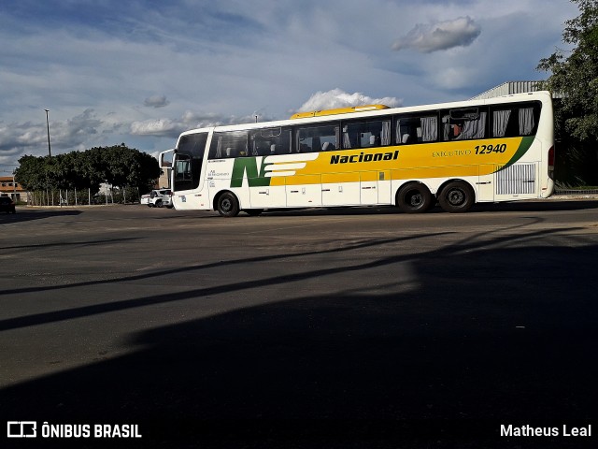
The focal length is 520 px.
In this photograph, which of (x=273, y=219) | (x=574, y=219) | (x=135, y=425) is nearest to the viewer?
(x=135, y=425)

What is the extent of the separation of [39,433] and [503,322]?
368cm

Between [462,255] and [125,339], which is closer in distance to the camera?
[125,339]

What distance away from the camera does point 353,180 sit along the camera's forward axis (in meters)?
18.5

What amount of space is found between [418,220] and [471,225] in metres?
2.37

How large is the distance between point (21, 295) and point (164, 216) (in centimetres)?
1776

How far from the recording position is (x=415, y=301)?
5465mm

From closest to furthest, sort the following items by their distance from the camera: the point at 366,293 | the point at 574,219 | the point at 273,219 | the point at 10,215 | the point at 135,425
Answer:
the point at 135,425 < the point at 366,293 < the point at 574,219 < the point at 273,219 < the point at 10,215

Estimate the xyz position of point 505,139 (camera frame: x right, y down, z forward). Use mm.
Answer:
(6543, -2685, 16484)

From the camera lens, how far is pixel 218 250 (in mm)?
10367

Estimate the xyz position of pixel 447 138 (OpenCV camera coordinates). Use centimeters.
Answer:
(488, -282, 1709)

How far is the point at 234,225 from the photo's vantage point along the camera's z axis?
16.0 m

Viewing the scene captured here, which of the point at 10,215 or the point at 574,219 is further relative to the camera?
the point at 10,215

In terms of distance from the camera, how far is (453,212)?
55.9ft

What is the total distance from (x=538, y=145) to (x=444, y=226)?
5.72 meters

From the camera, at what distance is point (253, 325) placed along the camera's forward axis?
185 inches

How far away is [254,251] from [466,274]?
173 inches

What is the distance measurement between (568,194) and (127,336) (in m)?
29.2

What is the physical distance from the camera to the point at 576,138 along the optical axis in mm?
32438

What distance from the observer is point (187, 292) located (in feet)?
20.9

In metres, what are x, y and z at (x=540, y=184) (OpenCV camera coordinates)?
(7.51, -1.23, 16.14)

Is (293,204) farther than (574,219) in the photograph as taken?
Yes

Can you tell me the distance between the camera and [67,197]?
59688 millimetres
